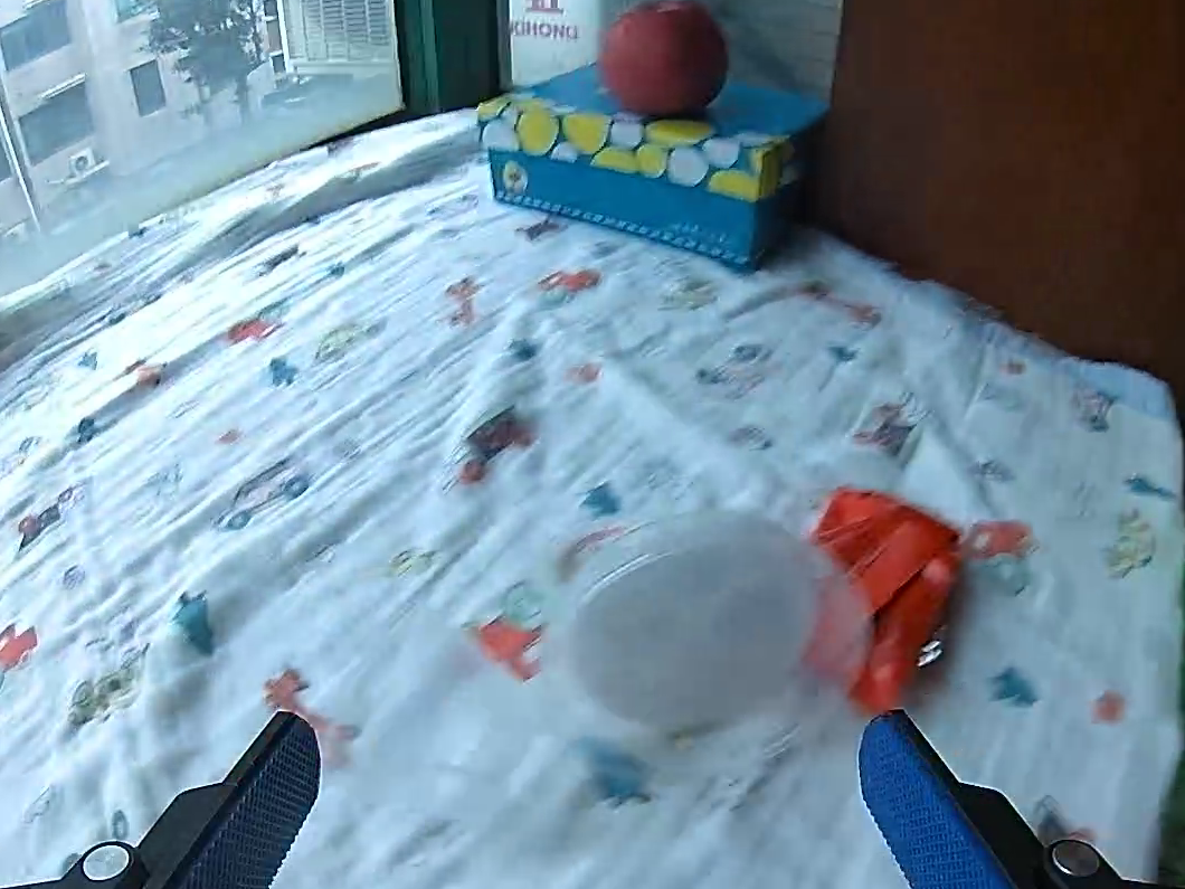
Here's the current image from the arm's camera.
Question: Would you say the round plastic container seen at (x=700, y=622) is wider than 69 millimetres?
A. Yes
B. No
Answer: A. Yes

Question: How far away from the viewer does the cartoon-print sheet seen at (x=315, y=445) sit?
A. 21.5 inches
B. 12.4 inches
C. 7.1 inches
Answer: B. 12.4 inches

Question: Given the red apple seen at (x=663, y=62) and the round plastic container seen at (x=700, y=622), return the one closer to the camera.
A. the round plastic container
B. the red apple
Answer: A. the round plastic container

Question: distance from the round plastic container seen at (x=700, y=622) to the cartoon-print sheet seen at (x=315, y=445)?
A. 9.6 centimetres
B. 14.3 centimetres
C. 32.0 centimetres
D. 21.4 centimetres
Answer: D. 21.4 centimetres

